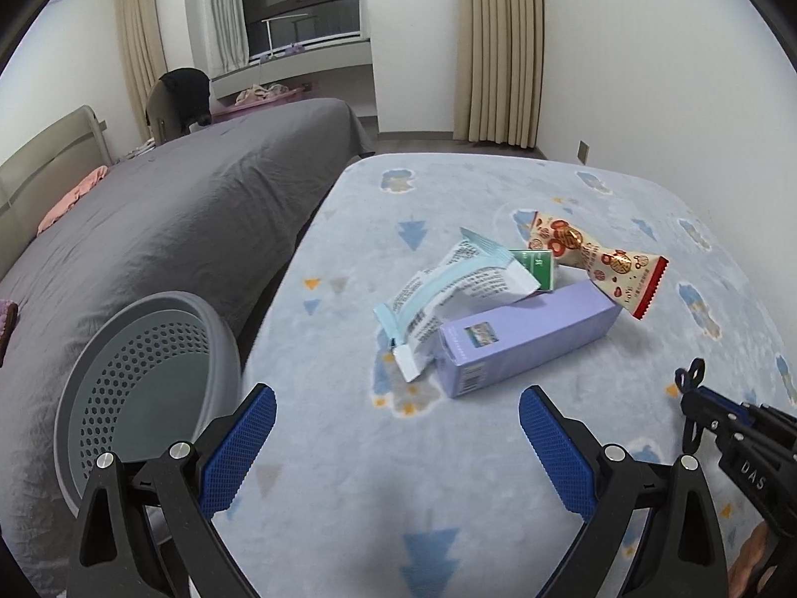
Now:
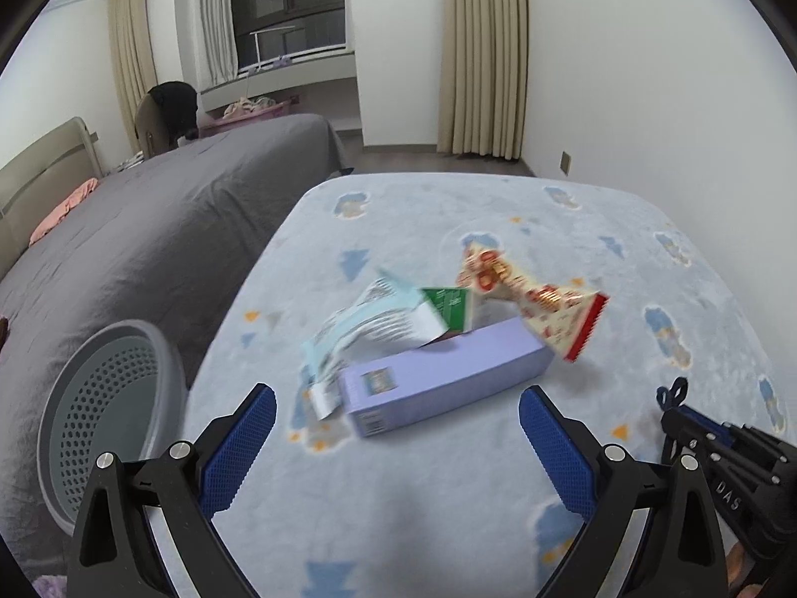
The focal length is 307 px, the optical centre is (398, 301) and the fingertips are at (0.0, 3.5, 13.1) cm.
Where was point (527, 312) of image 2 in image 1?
[598, 275]
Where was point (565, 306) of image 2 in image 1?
[634, 268]
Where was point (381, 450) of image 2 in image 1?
[474, 409]
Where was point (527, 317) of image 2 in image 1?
[598, 279]
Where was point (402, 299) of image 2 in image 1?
[491, 258]
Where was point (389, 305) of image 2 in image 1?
[481, 264]
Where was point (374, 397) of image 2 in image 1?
[479, 350]
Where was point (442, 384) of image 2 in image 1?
[536, 338]
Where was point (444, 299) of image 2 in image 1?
[529, 260]
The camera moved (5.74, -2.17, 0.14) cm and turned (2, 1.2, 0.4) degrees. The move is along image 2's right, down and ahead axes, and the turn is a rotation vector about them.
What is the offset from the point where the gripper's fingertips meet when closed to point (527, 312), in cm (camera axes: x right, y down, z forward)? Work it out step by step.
In image 1: (598, 275)
Lens distortion: too large to triangulate
Depth by eye ≈ 19.5 cm
Right of the camera ≈ 8.7 cm
Down from the camera ≈ 0.8 cm
Offset = (right, down, depth) − fingertips = (8.7, 0.8, 19.5) − (0.0, 3.5, 13.1) = (8.7, -2.7, 6.4) cm
Between the fingers? no
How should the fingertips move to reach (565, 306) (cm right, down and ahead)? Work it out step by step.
In image 1: (634, 268)
Lens distortion: too large to triangulate
Depth by eye ≈ 16.7 cm
Right of the camera ≈ 10.1 cm
Down from the camera ≈ 0.3 cm
Offset = (right, down, depth) − fingertips = (10.1, 0.3, 16.7) − (0.0, 3.5, 13.1) = (10.1, -3.2, 3.6) cm
Between the fingers? no
